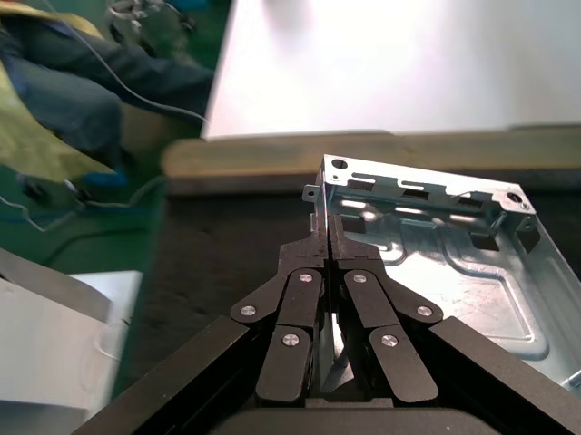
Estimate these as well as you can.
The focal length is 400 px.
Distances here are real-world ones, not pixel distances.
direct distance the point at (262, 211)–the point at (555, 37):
37.2 cm
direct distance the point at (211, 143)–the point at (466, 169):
22.7 cm
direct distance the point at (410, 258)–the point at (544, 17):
42.4 cm
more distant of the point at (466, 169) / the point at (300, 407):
the point at (466, 169)
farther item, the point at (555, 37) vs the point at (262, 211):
the point at (555, 37)
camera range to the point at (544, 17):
43.9 cm
